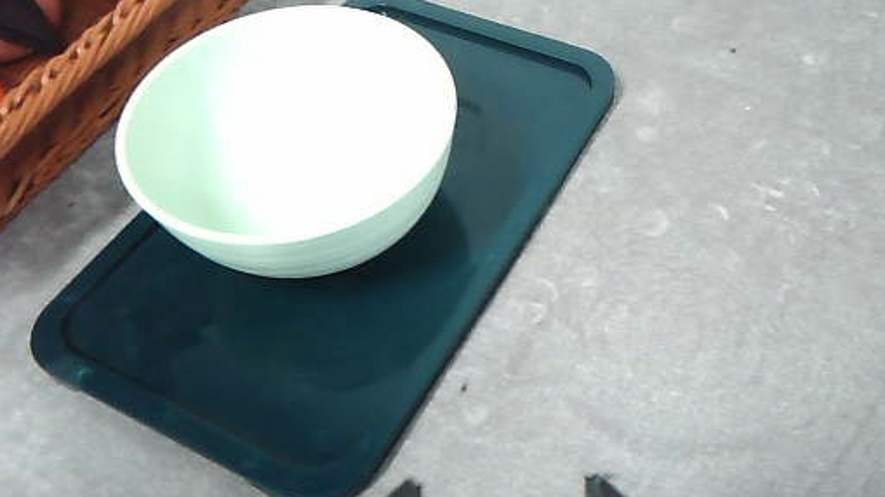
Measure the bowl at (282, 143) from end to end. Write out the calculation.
Real span ≈ 12.9 cm
Opposite edges: (125, 108), (444, 166)
Span in pixels = √((444 − 125)² + (166 − 108)²) = 324 px
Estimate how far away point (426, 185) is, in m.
0.30
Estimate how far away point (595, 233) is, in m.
0.35
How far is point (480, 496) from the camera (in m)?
0.29
